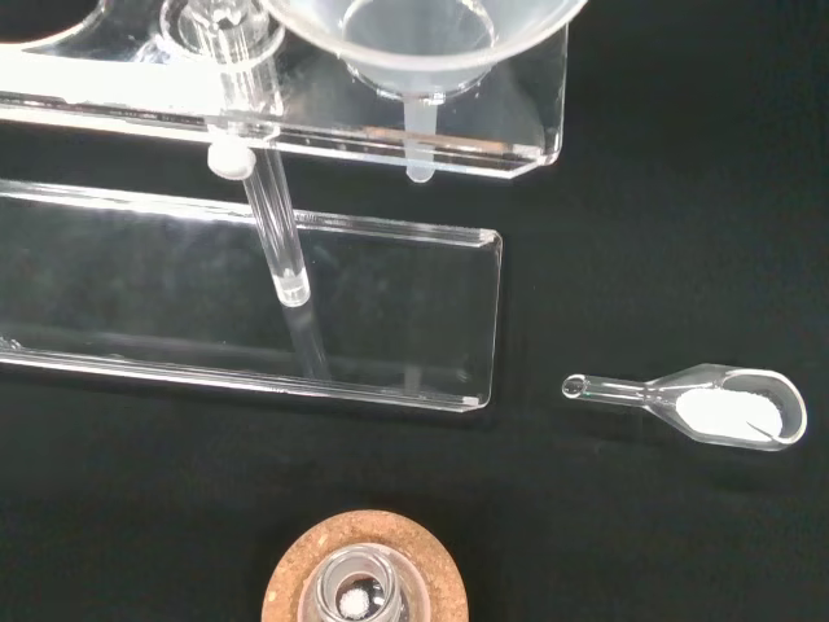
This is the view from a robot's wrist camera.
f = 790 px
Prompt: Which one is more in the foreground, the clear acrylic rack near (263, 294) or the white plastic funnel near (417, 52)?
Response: Going with the white plastic funnel.

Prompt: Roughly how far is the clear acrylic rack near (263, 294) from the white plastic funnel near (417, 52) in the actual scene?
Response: That's roughly 7.6 inches.

